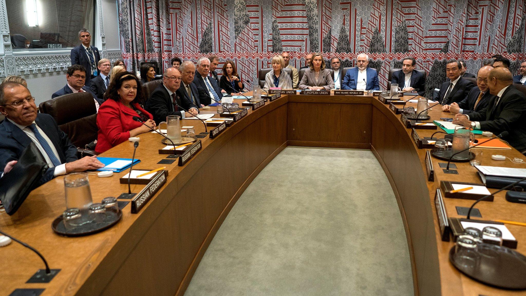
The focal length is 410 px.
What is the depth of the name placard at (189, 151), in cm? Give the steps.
Edge pixels: (178, 163), (201, 142)
Real size parallel to the image plane: about 16.0 cm
Size in pixels = sqrt((201 - 178)^2 + (163 - 142)^2) = 31 px
Distance from the camera = focal length * real size / size in pixels = 410 * 16.0 / 31 = 211.6 cm
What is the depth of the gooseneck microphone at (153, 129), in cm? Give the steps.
Edge pixels: (132, 117), (176, 154)
Real size parallel to the image plane: about 40.7 cm
Size in pixels = sqrt((176 - 132)^2 + (154 - 117)^2) = 57 px
Distance from the camera = focal length * real size / size in pixels = 410 * 40.7 / 57 = 292.8 cm
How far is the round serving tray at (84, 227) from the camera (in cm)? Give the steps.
Edge pixels: (51, 225), (119, 220)
Real size parallel to the image plane: about 21.9 cm
Size in pixels = sqrt((119 - 51)^2 + (225 - 220)^2) = 68 px
Distance from the camera = focal length * real size / size in pixels = 410 * 21.9 / 68 = 132.0 cm
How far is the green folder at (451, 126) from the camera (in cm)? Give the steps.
Edge pixels: (433, 120), (481, 133)
Real size parallel to the image plane: about 33.5 cm
Size in pixels = sqrt((481 - 433)^2 + (133 - 120)^2) = 50 px
Distance from the camera = focal length * real size / size in pixels = 410 * 33.5 / 50 = 274.7 cm
